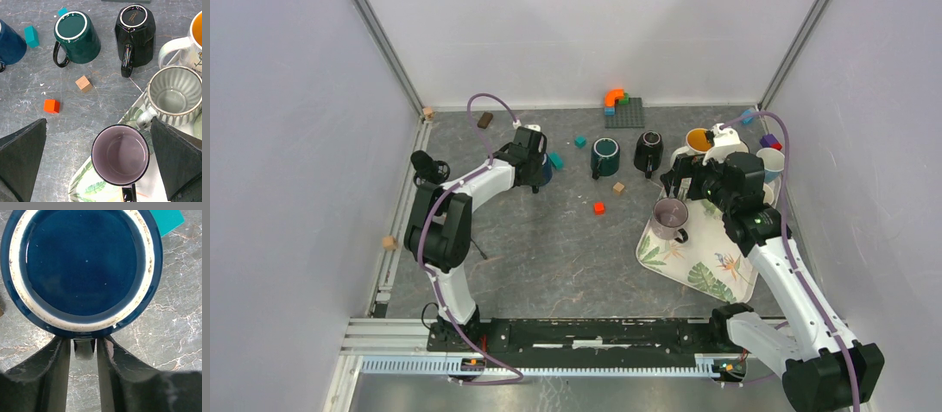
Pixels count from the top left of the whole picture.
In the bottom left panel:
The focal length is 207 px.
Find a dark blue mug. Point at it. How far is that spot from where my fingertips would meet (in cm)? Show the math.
Where the fingertips would meet: pixel (83, 331), depth: about 14.9 cm
Dark blue mug: pixel (82, 257), depth: about 10.2 cm
Ahead = object depth - fingertip depth = 10.2 - 14.9 = -4.7 cm
Right of the fingertips: about 0.0 cm
Down from the fingertips: about -4.2 cm
Straight-line distance = sqrt(ahead^2 + right^2 + down^2) = sqrt((-4.7)^2 + 0.0^2 + (-4.2)^2) = 6.3 cm
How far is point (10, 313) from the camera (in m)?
0.191
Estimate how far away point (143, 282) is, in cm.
10.1
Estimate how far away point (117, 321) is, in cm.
10.6
